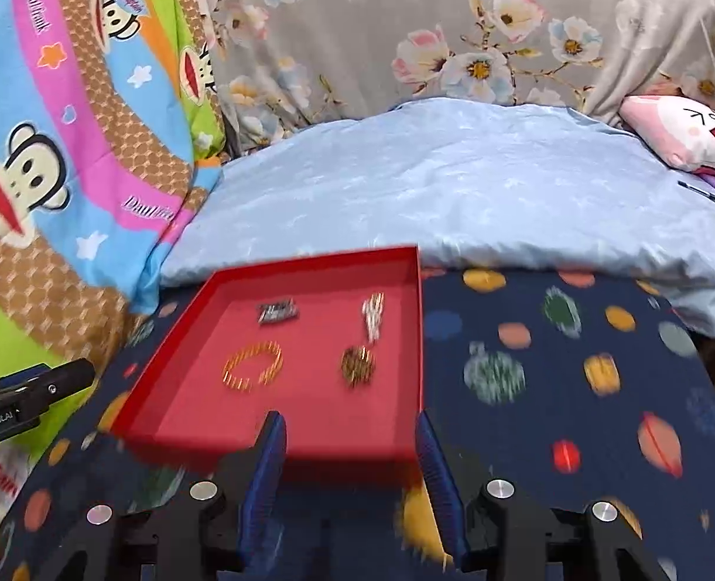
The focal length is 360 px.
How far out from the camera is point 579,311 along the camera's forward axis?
1.031 ft

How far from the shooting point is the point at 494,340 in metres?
0.304

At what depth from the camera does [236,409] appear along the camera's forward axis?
11.37 inches

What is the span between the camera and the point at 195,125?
85.7 centimetres

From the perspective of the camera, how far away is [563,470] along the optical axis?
190 millimetres

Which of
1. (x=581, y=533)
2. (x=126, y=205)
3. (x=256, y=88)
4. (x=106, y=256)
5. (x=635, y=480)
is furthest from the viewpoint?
(x=256, y=88)

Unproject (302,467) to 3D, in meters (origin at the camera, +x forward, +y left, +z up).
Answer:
(0.199, 0.033, -0.106)

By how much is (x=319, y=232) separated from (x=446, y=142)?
0.484 meters

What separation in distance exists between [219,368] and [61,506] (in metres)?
0.226

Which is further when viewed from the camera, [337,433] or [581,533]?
[337,433]

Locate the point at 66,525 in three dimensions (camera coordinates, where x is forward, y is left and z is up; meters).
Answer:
(0.191, 0.262, -0.199)

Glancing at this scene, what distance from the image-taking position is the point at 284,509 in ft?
0.670

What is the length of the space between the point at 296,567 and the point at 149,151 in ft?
2.558

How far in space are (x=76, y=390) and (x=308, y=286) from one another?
0.276 meters

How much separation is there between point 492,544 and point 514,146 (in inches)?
32.86

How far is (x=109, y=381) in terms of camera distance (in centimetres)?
35.7

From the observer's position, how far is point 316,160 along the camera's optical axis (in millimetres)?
809

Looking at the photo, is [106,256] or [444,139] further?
[444,139]

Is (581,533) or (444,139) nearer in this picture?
(581,533)

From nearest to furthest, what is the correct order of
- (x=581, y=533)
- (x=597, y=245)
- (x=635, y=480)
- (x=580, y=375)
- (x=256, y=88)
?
(x=581, y=533)
(x=635, y=480)
(x=580, y=375)
(x=597, y=245)
(x=256, y=88)

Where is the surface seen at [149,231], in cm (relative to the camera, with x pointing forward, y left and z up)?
(52.8, 34.2, 10.6)

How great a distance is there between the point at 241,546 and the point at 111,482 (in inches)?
11.33

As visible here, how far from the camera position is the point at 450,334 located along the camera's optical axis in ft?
1.052
